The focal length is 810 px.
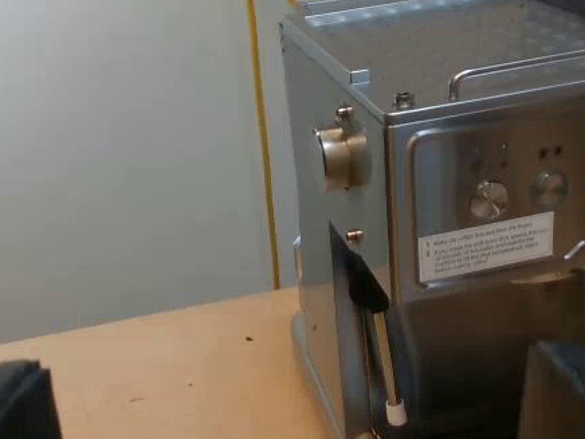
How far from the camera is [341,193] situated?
0.47 metres

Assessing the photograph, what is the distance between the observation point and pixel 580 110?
37.9 centimetres

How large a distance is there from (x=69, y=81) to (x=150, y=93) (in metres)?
0.12

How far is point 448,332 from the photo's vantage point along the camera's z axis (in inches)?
21.71

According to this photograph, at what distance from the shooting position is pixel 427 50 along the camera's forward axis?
0.46 meters

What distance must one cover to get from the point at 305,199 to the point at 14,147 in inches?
30.86

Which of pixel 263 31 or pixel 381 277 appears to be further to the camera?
pixel 263 31

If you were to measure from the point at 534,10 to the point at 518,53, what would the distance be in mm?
97

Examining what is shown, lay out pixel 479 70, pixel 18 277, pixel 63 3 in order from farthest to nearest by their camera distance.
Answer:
pixel 18 277 > pixel 63 3 > pixel 479 70

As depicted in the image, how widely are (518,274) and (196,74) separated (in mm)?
929

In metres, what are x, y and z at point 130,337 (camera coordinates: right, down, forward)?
(-0.160, 0.117, 0.803)

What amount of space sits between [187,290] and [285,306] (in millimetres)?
581

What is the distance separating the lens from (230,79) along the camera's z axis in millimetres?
1280

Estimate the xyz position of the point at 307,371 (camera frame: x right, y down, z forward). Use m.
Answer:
(0.013, 0.124, 0.665)

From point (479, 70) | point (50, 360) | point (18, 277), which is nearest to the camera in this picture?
point (479, 70)

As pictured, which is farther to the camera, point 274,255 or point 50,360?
point 274,255

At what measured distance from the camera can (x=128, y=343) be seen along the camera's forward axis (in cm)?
79.5

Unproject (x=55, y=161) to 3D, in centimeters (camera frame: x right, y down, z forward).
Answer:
(-36.7, -9.0, 125.6)

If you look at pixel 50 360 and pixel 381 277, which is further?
pixel 50 360

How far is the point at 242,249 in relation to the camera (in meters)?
1.37

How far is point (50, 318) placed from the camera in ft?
4.41

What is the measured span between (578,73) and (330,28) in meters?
0.19

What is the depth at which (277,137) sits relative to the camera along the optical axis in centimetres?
133.2
